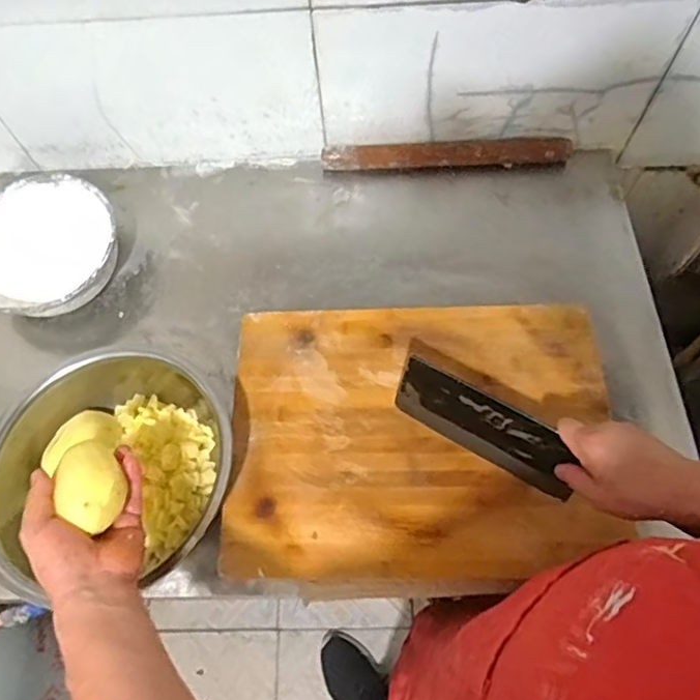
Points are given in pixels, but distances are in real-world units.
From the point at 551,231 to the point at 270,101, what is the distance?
16.51 inches

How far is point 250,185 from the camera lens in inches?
32.75

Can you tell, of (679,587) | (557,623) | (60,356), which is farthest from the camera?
(60,356)

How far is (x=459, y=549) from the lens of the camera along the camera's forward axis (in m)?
0.62

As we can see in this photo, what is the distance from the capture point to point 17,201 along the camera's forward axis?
0.76 metres

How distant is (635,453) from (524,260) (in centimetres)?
33.6

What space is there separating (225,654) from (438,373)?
3.365 feet

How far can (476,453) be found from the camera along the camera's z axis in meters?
0.65

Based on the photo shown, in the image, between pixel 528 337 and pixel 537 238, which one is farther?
pixel 537 238

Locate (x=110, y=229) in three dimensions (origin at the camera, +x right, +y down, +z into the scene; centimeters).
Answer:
(-30.9, -15.7, 73.1)

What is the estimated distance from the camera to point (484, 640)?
50.8 centimetres

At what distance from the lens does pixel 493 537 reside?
24.43 inches

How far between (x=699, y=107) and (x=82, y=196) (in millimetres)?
836

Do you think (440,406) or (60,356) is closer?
(440,406)

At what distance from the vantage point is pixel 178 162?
85.4 centimetres

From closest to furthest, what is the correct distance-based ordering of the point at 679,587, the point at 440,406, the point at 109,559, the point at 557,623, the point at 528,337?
the point at 679,587 < the point at 557,623 < the point at 109,559 < the point at 440,406 < the point at 528,337

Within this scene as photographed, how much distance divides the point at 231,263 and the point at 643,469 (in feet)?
1.82

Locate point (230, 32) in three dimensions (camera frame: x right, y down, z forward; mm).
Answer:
(-140, -373, 649)

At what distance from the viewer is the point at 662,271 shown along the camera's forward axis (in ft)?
3.75

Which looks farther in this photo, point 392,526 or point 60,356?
point 60,356

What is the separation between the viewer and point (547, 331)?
70.6 centimetres

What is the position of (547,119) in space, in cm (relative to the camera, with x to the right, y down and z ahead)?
(27.2, -31.9, 77.6)

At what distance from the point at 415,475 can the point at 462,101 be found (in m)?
0.48
